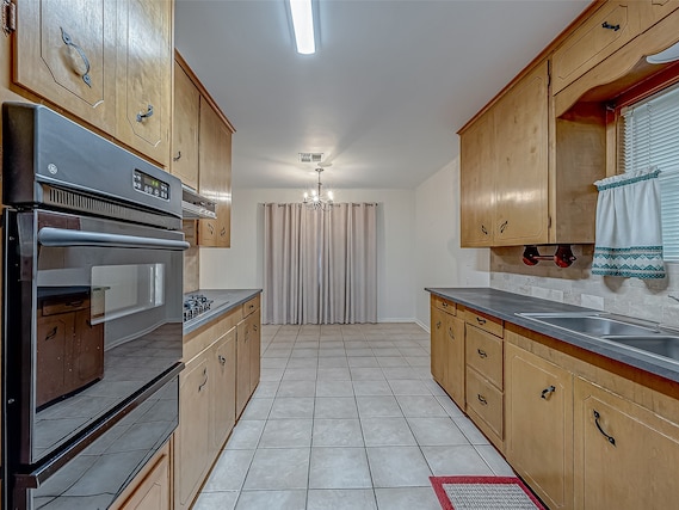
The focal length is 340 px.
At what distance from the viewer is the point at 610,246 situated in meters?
1.94

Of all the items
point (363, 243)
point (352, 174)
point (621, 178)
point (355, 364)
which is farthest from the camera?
point (363, 243)

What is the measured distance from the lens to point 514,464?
195 centimetres

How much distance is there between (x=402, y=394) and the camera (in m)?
3.12

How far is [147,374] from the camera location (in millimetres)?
1047

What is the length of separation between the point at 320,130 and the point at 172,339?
8.55ft

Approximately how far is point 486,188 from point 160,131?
2551 millimetres

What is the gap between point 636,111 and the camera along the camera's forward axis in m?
1.96

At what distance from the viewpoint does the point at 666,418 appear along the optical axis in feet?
3.56

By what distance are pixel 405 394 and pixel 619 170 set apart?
2.33 metres

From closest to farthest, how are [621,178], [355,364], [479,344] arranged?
[621,178] < [479,344] < [355,364]

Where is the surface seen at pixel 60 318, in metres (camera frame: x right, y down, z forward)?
(-0.59, 0.13, 0.70)

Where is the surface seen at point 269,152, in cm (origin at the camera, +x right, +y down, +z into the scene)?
(-83, -121, 399)

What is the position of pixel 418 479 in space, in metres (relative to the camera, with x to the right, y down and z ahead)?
(0.45, 1.28, 1.95)

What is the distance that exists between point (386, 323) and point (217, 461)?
14.5 ft

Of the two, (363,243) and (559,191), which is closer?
(559,191)

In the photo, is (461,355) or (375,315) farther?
(375,315)

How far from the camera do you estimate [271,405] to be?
114 inches

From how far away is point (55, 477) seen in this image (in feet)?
2.23

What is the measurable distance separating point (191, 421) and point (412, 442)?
149 cm

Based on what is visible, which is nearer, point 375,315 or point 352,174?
point 352,174

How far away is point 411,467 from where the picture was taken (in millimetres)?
2060

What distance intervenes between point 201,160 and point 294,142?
1.39 meters
